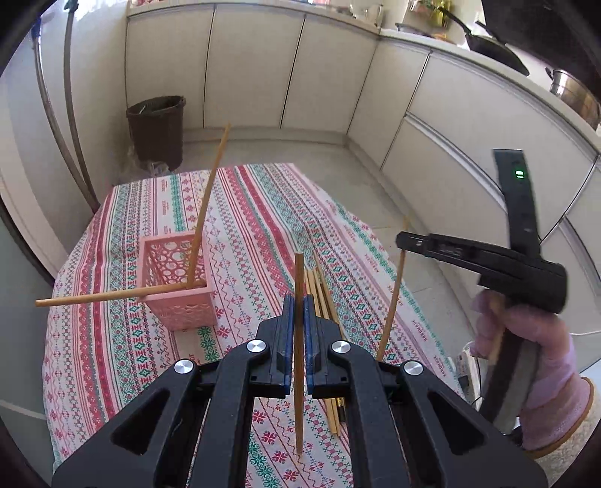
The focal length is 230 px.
Is the surface at [145, 249] less than 30 centimetres away from where the picture was taken? Return a boolean.
True

Am I right that the surface at [481, 345] is closer to the camera than the surface at [344, 90], or not? Return a boolean.
True

What distance is there between the surface at [357, 325] and the surface at [128, 357] (centimetres)? Reply in plain English.
Roughly 31.6 centimetres.

